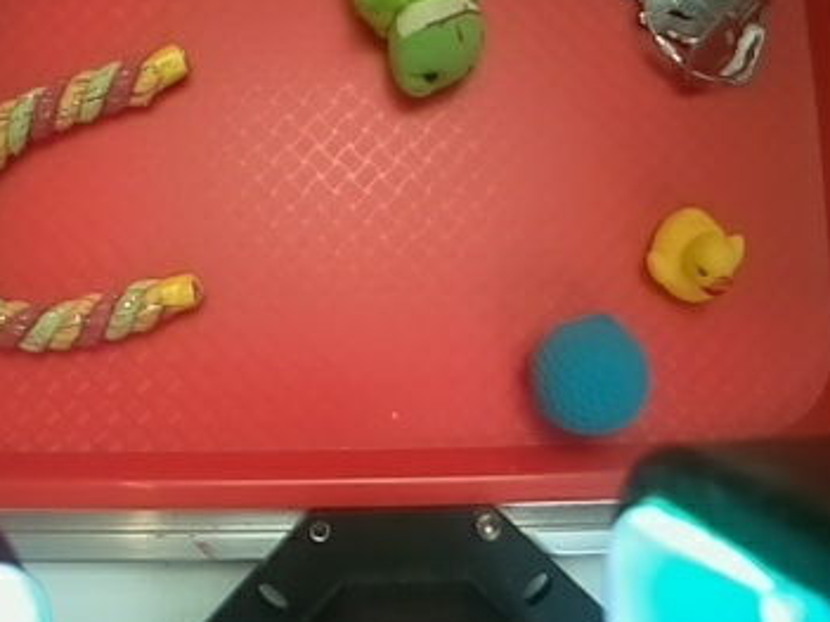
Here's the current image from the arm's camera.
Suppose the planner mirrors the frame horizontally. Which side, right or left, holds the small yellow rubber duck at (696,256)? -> left
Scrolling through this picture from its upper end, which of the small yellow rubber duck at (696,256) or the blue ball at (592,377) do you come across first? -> the small yellow rubber duck
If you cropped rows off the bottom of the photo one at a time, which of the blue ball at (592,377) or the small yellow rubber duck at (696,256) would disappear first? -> the blue ball
